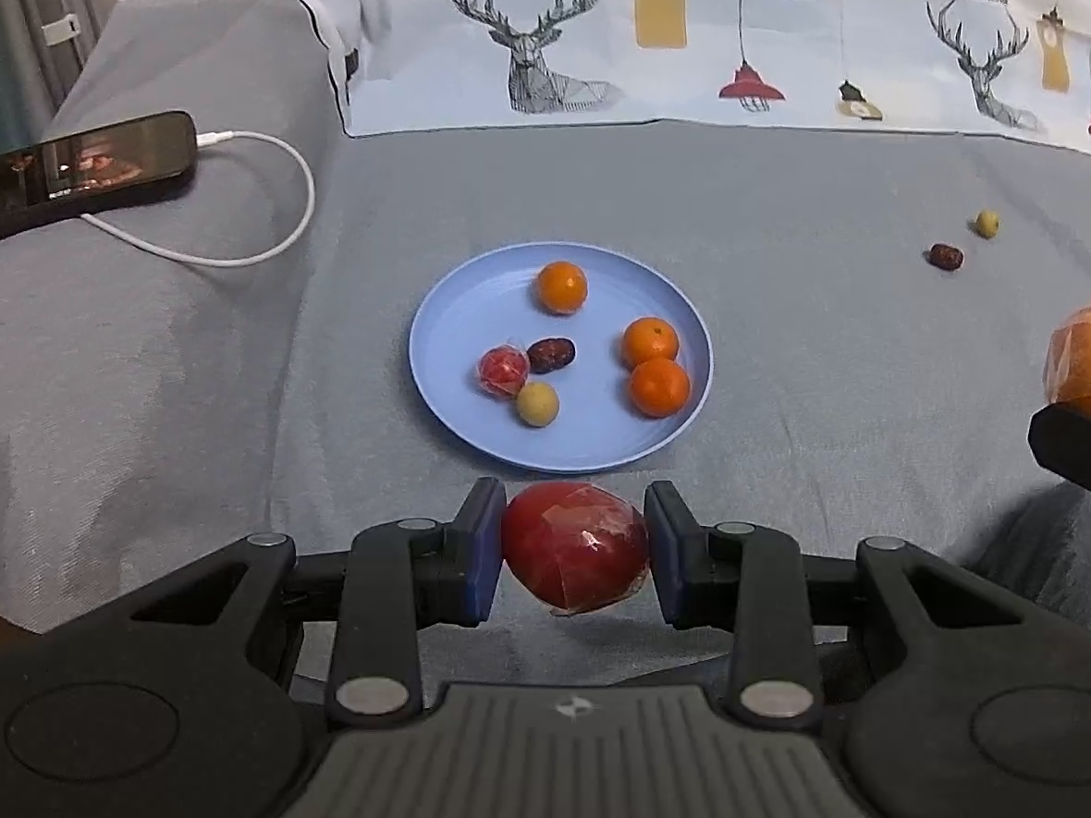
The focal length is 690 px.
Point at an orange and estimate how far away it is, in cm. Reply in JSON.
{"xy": [657, 385], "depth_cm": 43.0}
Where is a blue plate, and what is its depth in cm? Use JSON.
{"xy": [484, 307], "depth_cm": 49.2}
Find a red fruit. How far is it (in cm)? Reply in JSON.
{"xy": [576, 544], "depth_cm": 12.7}
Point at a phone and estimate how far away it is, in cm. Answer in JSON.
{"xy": [139, 161], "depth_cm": 32.1}
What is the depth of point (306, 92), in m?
0.51
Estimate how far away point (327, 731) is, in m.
0.06
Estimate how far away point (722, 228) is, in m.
0.59
